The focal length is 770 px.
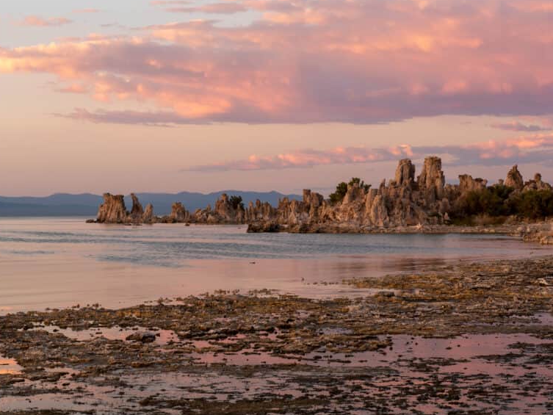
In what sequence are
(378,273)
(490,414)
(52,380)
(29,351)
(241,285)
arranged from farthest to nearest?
(378,273)
(241,285)
(29,351)
(52,380)
(490,414)

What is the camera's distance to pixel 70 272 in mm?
66712

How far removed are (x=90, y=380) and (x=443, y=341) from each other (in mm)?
13014

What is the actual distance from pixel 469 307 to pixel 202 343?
15.3 metres

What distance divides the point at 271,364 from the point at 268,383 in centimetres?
266

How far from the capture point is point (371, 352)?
2598 cm

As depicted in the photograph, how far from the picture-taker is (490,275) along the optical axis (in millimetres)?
56763

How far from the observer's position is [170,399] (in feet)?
64.2

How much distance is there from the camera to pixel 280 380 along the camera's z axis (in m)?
21.7

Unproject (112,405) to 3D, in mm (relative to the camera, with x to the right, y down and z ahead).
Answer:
(-4050, 4888, 19081)

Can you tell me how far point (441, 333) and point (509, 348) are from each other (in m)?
3.65

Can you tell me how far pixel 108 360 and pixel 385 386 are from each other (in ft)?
29.8

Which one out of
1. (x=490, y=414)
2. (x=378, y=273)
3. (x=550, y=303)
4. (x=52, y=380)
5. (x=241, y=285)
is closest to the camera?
(x=490, y=414)

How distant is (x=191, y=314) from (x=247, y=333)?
20.9ft

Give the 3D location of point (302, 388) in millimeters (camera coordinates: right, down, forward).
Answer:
(708, 4863, 20678)

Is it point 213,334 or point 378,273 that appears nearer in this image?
point 213,334

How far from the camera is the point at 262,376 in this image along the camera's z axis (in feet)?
73.2

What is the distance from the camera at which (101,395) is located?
2010cm

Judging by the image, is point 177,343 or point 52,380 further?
point 177,343

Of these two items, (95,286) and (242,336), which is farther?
(95,286)

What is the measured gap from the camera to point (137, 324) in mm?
32627

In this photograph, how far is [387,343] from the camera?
27508mm

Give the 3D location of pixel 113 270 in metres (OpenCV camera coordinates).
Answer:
(-14.36, 5.57, 68.03)
